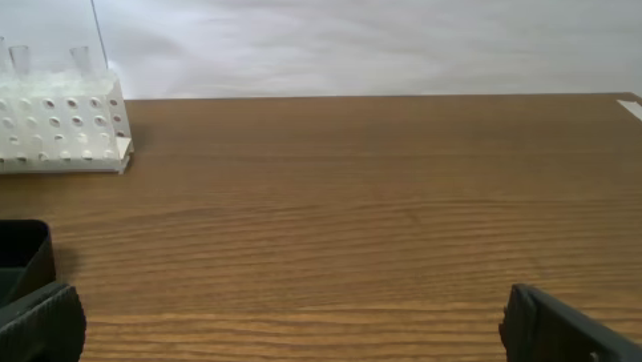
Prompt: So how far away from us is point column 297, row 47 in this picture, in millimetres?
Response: 590 mm

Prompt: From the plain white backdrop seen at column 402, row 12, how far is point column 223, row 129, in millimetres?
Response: 283 mm

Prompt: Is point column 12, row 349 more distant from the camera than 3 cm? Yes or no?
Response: yes

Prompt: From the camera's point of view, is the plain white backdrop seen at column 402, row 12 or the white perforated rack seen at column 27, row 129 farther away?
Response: the plain white backdrop

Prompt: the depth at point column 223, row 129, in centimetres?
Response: 53 cm

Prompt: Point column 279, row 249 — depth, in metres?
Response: 0.36 m

